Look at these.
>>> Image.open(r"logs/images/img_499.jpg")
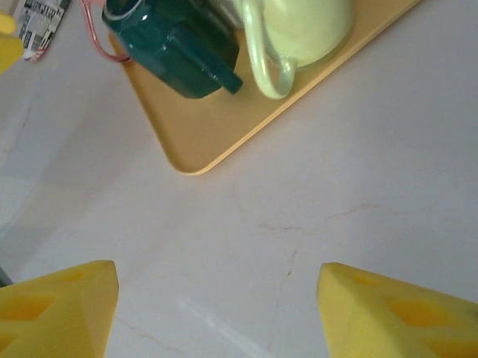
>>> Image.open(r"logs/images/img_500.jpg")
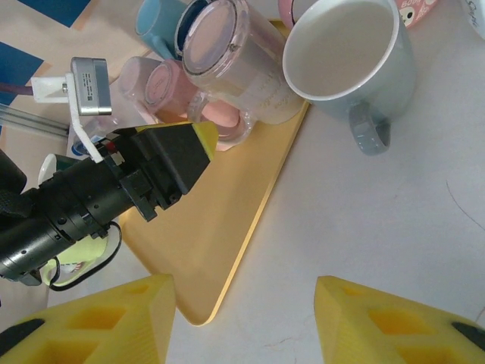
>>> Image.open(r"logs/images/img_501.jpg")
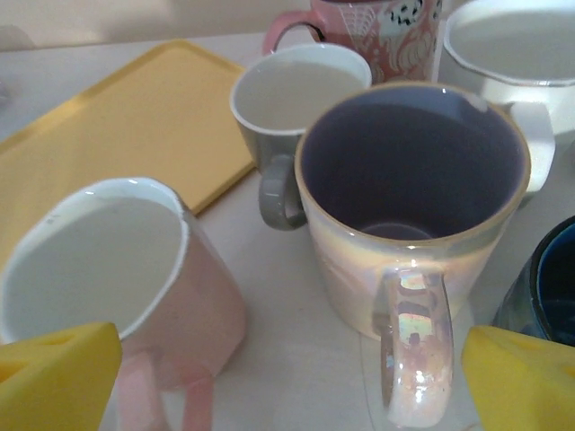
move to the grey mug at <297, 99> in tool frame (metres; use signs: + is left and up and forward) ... [-0.005, 0.039, 0.157]
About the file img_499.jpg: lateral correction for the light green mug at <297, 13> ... right
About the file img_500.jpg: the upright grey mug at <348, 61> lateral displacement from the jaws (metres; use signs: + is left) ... -0.071
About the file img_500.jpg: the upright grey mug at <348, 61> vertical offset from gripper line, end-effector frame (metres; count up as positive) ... 0.055
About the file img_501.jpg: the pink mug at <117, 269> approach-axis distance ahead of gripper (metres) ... 0.089
